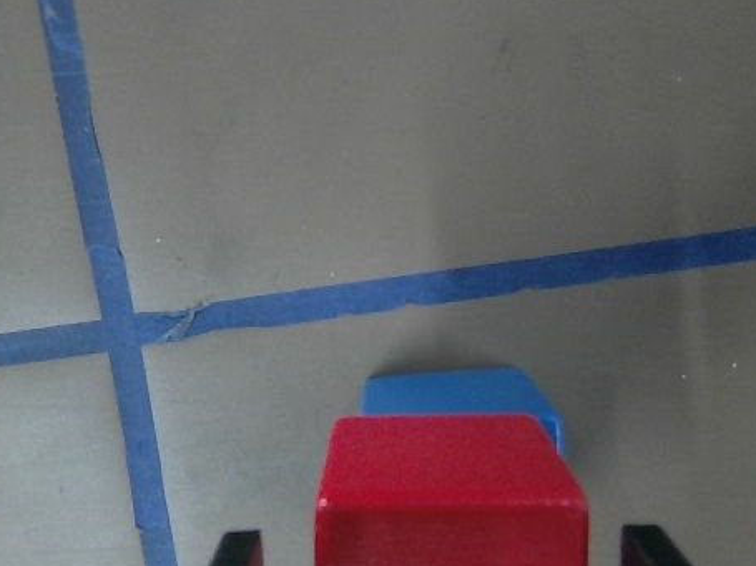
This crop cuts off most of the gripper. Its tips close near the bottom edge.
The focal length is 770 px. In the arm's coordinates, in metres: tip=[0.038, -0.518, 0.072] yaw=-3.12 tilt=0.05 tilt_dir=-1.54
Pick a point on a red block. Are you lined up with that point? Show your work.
Red block: pixel (451, 548)
Spot straight below the gripper: (439, 560)
Offset right in the image: about 0.001 m
Offset up in the image: about 0.011 m
Image right, in the arm's axes = (cos(yaw), sin(yaw)) = (cos(-3.12), sin(-3.12)) = (-1.000, -0.022)
Image up, in the arm's axes = (-sin(yaw), cos(yaw)) = (0.022, -1.000)
Move = offset right * image right + offset up * image up = 0.001 * (-1.000, -0.022) + 0.011 * (0.022, -1.000) = (-0.001, -0.011) m
New position = tip + move = (0.038, -0.518) + (-0.001, -0.011) = (0.037, -0.529) m
Distance to move = sqrt((-0.001)^2 + (-0.011)^2) = 0.011 m
Lined up (within 0.02 m)? 0.011 < 0.02, so yes
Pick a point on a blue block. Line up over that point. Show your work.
Blue block: pixel (461, 390)
Spot straight below the gripper: (439, 560)
Offset right in the image: about 0.011 m
Offset up in the image: about 0.025 m
Image right, in the arm's axes = (cos(yaw), sin(yaw)) = (cos(-3.12), sin(-3.12)) = (-1.000, -0.022)
Image up, in the arm's axes = (-sin(yaw), cos(yaw)) = (0.022, -1.000)
Move = offset right * image right + offset up * image up = 0.011 * (-1.000, -0.022) + 0.025 * (0.022, -1.000) = (-0.010, -0.025) m
New position = tip + move = (0.038, -0.518) + (-0.010, -0.025) = (0.028, -0.543) m
Distance to move = sqrt((-0.010)^2 + (-0.025)^2) = 0.027 m
Lined up before the move (within 0.02 m)? 0.027 >= 0.02, so no
